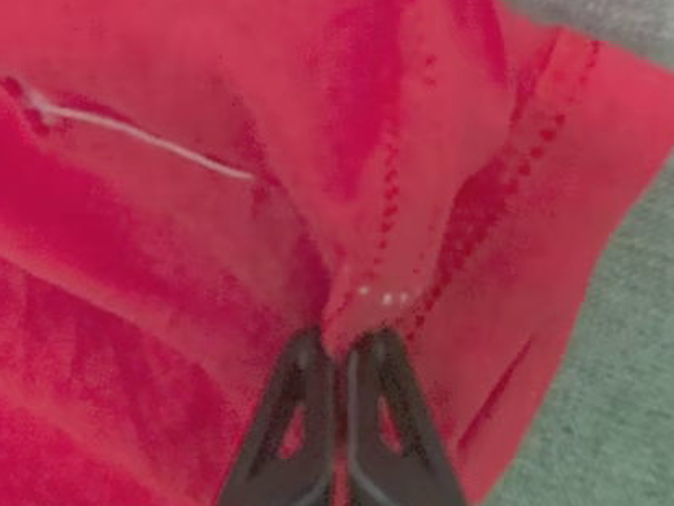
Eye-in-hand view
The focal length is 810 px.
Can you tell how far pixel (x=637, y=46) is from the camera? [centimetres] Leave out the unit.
10.7
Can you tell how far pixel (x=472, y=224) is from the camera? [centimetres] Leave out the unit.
10.2
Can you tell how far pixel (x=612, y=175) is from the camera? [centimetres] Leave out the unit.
10.0
